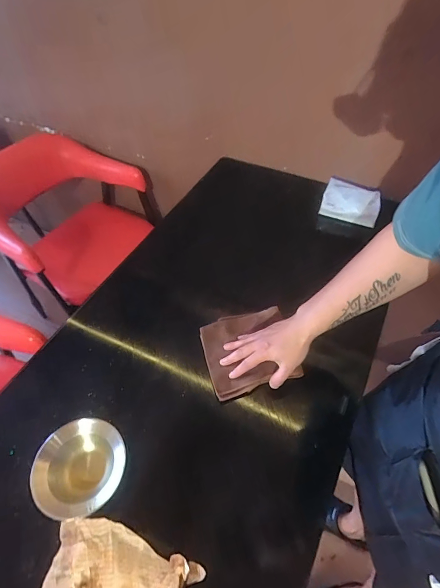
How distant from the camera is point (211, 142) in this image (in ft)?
3.698

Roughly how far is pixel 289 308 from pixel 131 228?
2.639ft

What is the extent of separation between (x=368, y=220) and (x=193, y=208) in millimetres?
485

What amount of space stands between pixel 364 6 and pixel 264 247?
2.519 ft

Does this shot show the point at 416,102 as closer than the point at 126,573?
No

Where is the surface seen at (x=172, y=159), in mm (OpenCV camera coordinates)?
(-162, -461, 1194)

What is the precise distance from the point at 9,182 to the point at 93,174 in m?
0.296

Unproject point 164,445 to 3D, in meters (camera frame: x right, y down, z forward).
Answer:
(-0.145, 0.399, 0.919)

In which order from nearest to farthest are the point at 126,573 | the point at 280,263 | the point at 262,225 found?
the point at 126,573 < the point at 262,225 < the point at 280,263

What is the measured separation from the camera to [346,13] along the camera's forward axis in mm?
748

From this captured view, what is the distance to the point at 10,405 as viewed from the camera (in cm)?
62.2

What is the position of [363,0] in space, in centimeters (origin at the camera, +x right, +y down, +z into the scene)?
(30.9, -63.0, 75.1)

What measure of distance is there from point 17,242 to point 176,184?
588mm

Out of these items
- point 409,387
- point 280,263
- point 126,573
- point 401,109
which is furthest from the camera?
point 280,263

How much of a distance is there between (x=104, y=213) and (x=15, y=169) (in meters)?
0.340

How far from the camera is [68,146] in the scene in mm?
1359

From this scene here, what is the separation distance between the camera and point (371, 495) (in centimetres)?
64.0

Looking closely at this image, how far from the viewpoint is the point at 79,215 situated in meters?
1.363

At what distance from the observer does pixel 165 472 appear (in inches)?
36.51

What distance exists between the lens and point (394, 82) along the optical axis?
808 millimetres

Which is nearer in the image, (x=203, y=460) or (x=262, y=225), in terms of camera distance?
(x=203, y=460)

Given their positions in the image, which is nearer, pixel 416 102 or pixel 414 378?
pixel 414 378

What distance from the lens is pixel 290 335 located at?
0.589 meters
